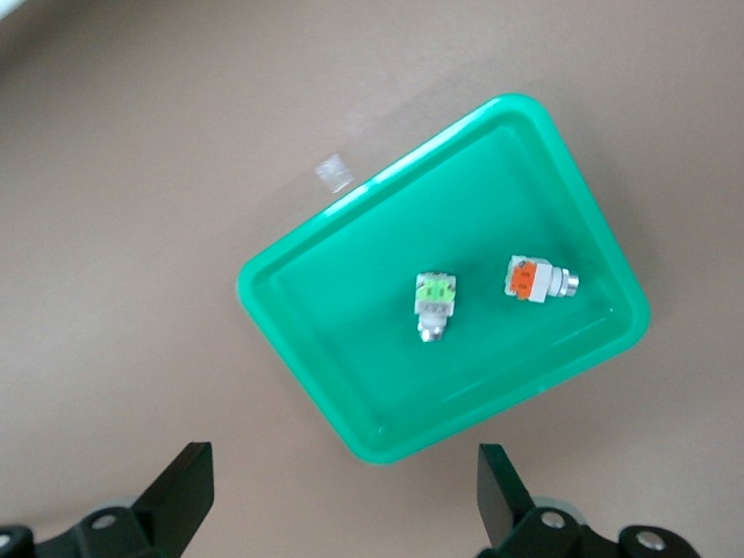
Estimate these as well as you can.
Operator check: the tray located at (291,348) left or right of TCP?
left

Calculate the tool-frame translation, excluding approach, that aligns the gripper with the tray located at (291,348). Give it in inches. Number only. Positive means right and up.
-3.0, -1.1

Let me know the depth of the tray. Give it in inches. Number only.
18.0

